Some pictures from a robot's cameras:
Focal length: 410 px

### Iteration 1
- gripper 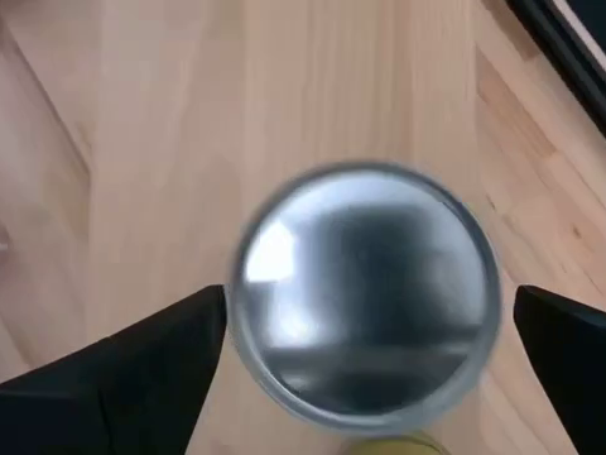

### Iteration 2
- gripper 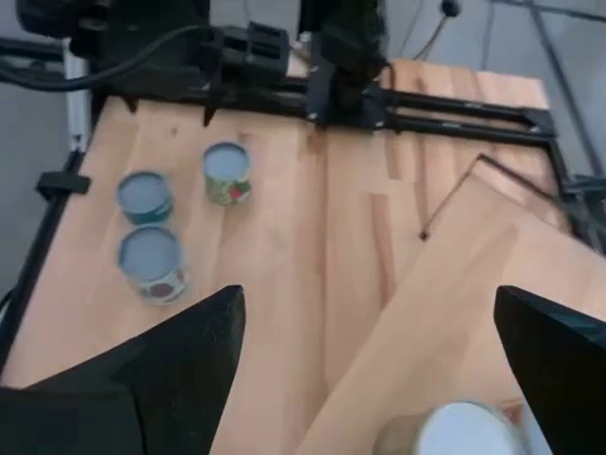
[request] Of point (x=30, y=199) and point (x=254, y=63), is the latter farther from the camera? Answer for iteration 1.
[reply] Nope.
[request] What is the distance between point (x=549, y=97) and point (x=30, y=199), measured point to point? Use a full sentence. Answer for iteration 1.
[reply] Measured in 3D, the distance from point (x=549, y=97) to point (x=30, y=199) is 466 millimeters.

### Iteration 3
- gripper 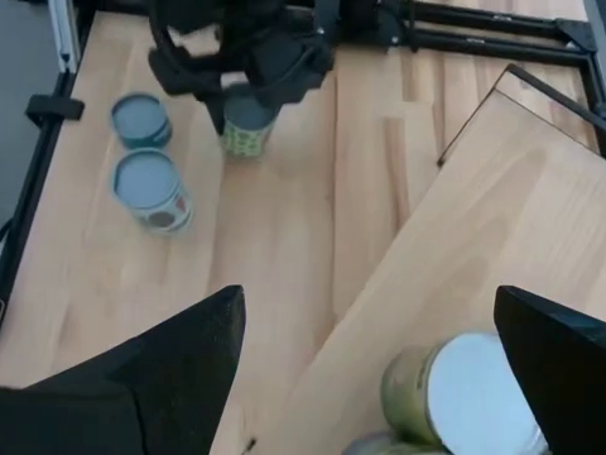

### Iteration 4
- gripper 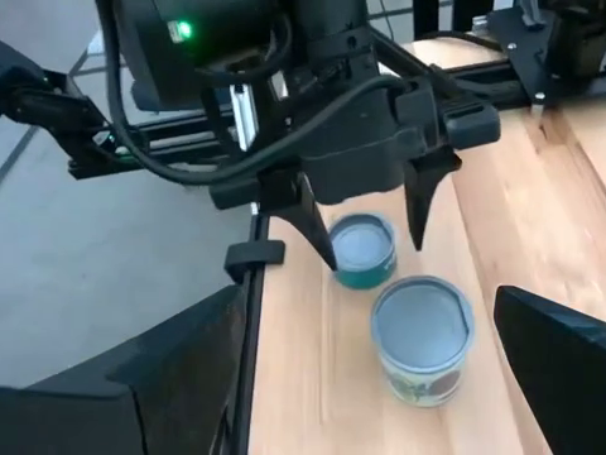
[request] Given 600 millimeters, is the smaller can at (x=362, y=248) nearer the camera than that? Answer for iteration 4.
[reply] Yep.
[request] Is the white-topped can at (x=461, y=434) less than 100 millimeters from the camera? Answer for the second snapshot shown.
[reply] Nope.
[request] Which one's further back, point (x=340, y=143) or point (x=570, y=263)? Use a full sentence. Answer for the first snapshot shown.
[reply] Between point (x=340, y=143) and point (x=570, y=263), the object deeper in the scene is point (x=570, y=263).
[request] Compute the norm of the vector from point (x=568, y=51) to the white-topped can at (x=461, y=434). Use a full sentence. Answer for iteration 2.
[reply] In the real scene, point (x=568, y=51) and the white-topped can at (x=461, y=434) are separated by 3005 millimeters, point to point.
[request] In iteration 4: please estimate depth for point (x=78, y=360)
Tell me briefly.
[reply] The distance between the lens and point (x=78, y=360) is 1399 millimeters.
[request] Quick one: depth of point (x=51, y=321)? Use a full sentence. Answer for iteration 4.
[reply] The estimated depth of point (x=51, y=321) from the camera is 1537 millimeters.
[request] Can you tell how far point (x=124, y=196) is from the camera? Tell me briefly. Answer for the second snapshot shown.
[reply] The distance from the camera to point (x=124, y=196) is 527 millimeters.
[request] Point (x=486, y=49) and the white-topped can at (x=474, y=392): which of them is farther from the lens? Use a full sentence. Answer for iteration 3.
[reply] Comparing point (x=486, y=49) with the white-topped can at (x=474, y=392), the object at greater depth is point (x=486, y=49).
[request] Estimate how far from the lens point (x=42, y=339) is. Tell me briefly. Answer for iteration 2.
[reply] In camera coordinates, point (x=42, y=339) has a depth of 463 millimeters.
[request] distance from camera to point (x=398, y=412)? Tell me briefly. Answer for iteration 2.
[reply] Measured from the camera, point (x=398, y=412) is 321 millimeters away.
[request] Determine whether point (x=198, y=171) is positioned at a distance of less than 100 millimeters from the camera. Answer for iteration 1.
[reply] Nope.
